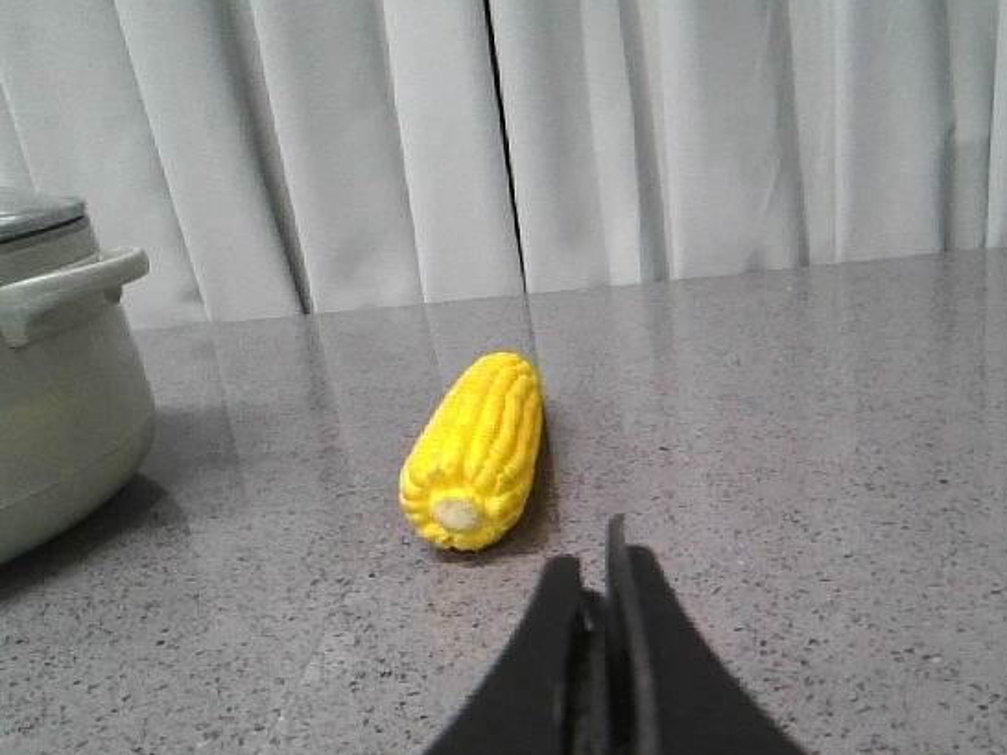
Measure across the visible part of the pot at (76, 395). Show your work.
Actual size: about 14.4 cm
Opposite edges: (77, 202), (77, 521)
Apparent size = 521 - 202 = 319 px
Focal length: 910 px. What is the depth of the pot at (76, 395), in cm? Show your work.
Depth = focal length * actual size / apparent size = 910 * 14.4 / 319 = 41.1 cm
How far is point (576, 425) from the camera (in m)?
0.487
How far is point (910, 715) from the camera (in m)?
0.252
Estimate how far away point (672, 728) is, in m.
0.075
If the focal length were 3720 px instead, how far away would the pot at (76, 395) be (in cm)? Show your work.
Depth = focal length * actual size / apparent size = 3720 * 14.4 / 319 = 167.9 cm
